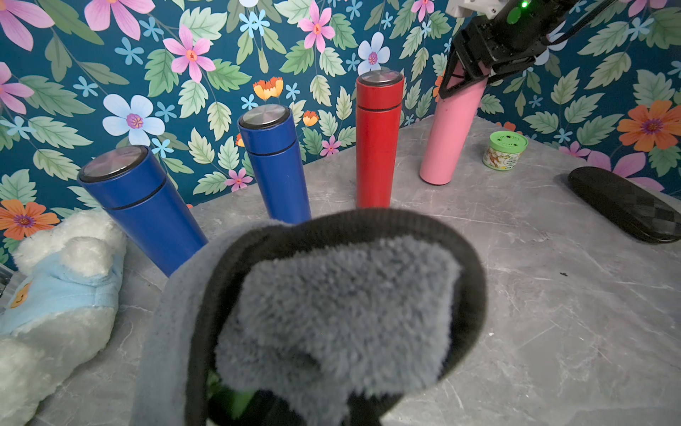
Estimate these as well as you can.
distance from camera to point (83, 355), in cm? Roughly 28.2 cm from the viewpoint.
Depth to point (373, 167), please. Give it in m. The camera is 0.377 m from point (373, 167).
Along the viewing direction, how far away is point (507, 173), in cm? 50.7 cm, roughly.
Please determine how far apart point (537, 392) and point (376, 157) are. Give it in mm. It comes to 322 mm.
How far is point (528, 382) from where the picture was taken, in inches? I'd estimate 10.4 in.
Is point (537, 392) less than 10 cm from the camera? No
